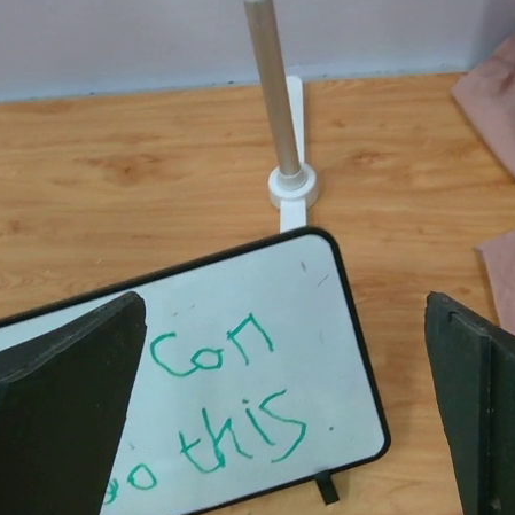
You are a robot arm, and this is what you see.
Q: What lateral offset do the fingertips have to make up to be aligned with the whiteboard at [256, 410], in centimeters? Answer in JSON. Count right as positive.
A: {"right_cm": -3.0}
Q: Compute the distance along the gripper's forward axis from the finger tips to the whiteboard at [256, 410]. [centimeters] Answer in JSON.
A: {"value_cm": 6.0}
